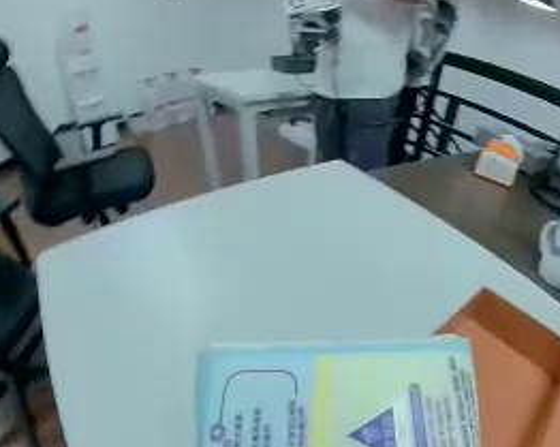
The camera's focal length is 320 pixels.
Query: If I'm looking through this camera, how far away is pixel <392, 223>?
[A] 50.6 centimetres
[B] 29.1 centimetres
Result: A
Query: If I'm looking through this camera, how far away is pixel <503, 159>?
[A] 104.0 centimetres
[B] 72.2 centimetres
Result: B
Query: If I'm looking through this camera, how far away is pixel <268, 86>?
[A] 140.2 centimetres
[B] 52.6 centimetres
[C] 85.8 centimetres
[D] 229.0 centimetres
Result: A
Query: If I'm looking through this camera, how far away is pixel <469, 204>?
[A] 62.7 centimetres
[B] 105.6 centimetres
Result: A
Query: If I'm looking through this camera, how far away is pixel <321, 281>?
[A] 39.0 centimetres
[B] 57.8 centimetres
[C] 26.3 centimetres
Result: A
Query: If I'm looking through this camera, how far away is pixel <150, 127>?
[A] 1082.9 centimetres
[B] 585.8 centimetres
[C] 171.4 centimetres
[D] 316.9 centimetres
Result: D
